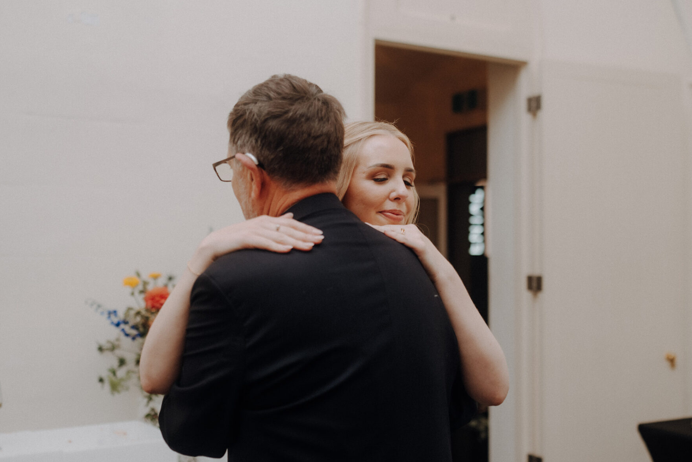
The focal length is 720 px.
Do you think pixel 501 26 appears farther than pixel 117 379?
Yes

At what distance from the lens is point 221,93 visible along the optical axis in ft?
11.2

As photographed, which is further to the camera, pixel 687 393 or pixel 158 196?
pixel 687 393

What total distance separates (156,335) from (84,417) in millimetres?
2210

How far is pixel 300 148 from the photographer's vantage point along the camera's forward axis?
115cm

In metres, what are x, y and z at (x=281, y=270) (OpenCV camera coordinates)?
(-0.09, 0.06, 1.04)

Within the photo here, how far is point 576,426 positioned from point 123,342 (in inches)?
102

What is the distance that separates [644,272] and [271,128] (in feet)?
12.5

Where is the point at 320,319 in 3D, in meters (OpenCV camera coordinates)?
(-0.04, 0.13, 1.04)

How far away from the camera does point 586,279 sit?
421 centimetres

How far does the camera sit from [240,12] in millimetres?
3457

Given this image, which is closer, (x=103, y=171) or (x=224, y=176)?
(x=224, y=176)

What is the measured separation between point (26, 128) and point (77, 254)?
0.56m

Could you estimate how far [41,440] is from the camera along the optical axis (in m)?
2.61

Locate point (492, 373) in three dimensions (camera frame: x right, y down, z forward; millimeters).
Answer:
(267, 259, 1296)

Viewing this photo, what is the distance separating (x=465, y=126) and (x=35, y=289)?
5.33m

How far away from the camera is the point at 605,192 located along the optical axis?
4.29m

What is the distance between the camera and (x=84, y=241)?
310cm

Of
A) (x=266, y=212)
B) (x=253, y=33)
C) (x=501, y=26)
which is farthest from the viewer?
(x=501, y=26)

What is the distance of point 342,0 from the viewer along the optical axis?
370 cm

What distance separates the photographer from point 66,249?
3062 mm

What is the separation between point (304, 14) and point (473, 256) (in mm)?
3750

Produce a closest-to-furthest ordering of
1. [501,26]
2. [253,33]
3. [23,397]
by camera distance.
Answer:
1. [23,397]
2. [253,33]
3. [501,26]
